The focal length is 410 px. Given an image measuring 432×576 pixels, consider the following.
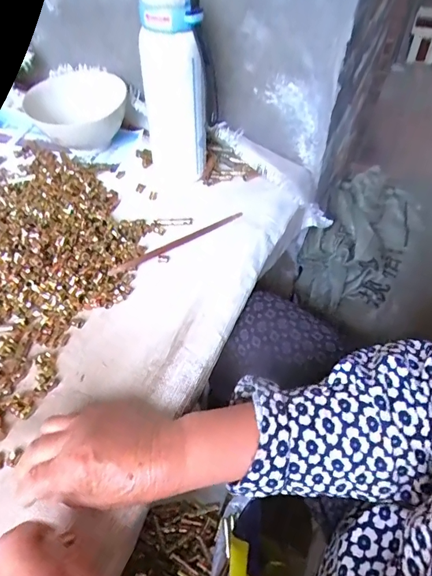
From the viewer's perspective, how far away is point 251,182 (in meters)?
0.566

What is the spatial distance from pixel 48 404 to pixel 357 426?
273 mm

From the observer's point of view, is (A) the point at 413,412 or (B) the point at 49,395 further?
(B) the point at 49,395

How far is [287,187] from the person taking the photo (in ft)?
1.809

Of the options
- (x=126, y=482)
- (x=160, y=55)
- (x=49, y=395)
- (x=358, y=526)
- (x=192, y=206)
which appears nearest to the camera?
(x=126, y=482)

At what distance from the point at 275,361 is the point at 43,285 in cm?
27.3

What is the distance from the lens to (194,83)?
469 mm

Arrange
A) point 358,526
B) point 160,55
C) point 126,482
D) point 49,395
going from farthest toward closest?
point 160,55
point 49,395
point 358,526
point 126,482

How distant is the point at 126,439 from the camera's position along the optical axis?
1.048ft

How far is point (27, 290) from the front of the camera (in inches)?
17.93

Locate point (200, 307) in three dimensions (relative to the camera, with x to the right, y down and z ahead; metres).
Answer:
(-0.017, 0.022, 0.439)

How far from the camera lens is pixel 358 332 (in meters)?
0.759

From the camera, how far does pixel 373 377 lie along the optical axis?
0.318m

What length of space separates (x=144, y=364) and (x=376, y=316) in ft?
1.637

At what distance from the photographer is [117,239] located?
502 millimetres

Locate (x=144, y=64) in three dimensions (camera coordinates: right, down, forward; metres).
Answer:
(-0.083, -0.260, 0.473)

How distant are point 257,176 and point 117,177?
20.2 centimetres

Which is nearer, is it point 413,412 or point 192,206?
point 413,412

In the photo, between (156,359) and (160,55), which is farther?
(160,55)

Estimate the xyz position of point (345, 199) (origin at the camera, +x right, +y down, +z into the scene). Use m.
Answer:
(0.229, -0.157, 0.717)

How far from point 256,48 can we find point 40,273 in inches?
14.77

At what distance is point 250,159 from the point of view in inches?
22.50

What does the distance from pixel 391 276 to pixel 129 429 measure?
596mm
